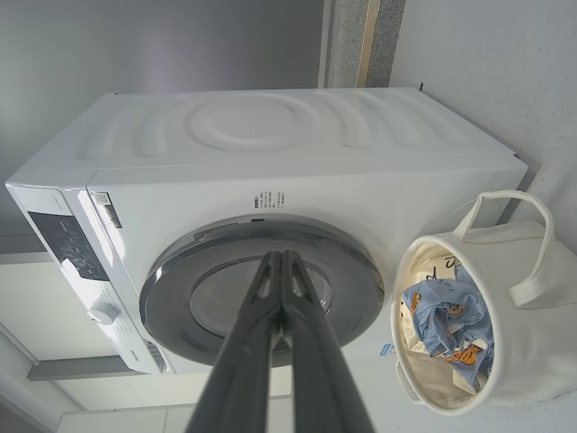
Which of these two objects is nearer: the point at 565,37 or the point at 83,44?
the point at 565,37

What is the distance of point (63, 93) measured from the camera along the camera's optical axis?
1.142m

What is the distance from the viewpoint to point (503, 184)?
1.647 feet

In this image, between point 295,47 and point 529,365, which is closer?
point 529,365

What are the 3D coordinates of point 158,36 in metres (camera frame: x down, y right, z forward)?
(-0.687, -0.496, 1.103)

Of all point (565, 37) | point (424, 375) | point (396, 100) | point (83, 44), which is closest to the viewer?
point (565, 37)

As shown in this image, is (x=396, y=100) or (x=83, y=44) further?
(x=83, y=44)

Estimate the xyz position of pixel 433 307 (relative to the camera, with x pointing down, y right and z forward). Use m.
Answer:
(0.135, 0.212, 0.441)

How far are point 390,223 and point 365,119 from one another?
0.233m

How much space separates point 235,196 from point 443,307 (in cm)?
34.8

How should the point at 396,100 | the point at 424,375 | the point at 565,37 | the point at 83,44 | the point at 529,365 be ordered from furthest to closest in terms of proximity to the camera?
the point at 83,44, the point at 396,100, the point at 424,375, the point at 565,37, the point at 529,365

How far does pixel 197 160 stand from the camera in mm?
466

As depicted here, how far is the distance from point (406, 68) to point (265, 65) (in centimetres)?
58.6

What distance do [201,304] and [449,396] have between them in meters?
0.486

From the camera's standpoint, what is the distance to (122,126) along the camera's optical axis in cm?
56.9

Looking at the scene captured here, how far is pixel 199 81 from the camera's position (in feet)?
3.983

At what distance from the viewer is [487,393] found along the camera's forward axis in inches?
14.08

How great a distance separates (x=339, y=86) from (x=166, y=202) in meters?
0.882

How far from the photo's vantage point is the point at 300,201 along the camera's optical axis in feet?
1.523

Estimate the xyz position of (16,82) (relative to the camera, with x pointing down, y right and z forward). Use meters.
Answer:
(-0.526, -1.064, 1.091)

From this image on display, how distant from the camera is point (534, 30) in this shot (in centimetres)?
49.3

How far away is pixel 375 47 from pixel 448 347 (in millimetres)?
876

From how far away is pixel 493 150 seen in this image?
1.716 feet
